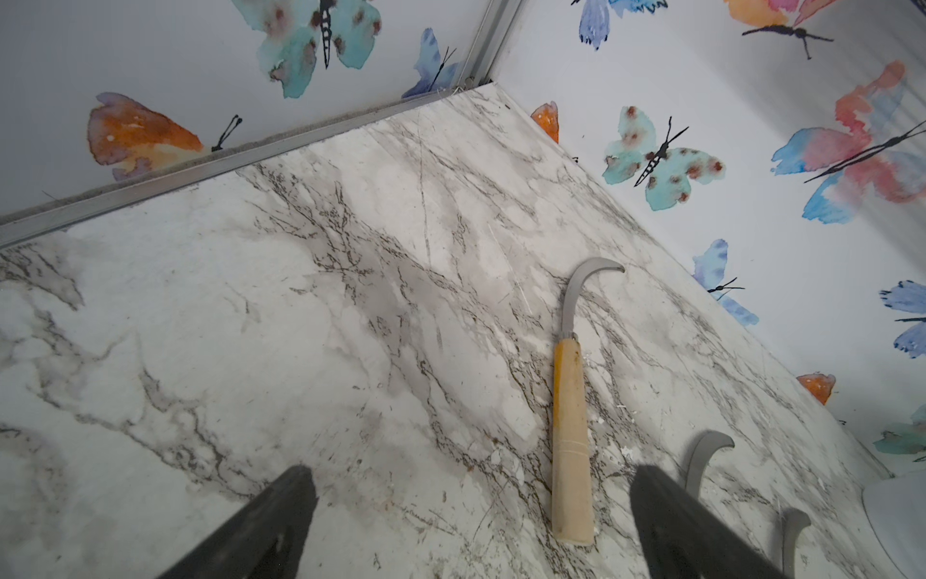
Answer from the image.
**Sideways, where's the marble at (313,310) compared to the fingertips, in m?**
0.095 m to the left, more or less.

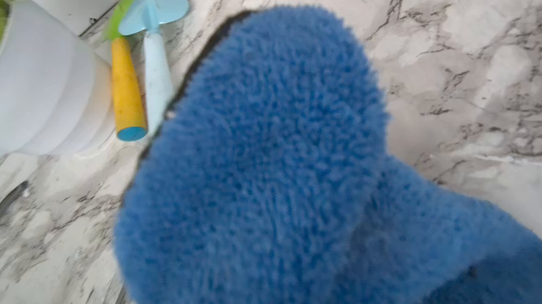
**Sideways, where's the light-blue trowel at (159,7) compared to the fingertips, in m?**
0.110 m to the left, more or less.

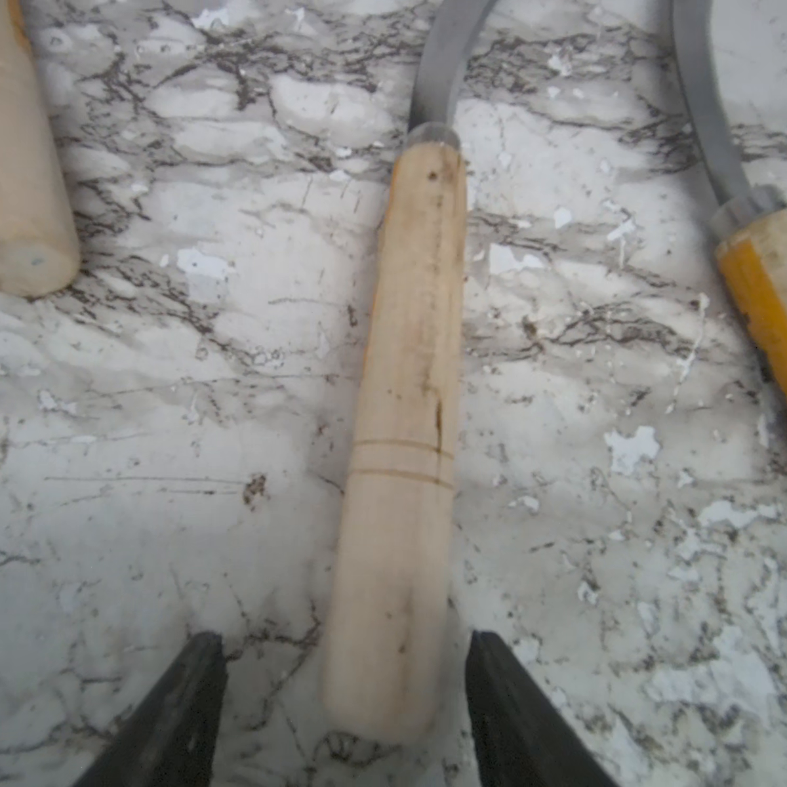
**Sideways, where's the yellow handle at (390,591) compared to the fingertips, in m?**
0.010 m to the right, more or less.

